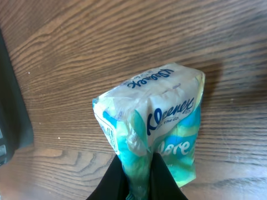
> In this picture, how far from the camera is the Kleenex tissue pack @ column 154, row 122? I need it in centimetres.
Depth: 8.1 cm.
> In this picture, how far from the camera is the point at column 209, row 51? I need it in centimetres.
Depth: 11.7 cm.
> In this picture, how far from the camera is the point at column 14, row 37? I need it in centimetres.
Depth: 26.5 cm.
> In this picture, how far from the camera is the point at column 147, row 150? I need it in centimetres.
Depth: 7.7 cm.
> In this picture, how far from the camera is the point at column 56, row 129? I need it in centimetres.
Depth: 25.5 cm.
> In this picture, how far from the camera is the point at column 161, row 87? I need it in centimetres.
Depth: 8.7 cm.
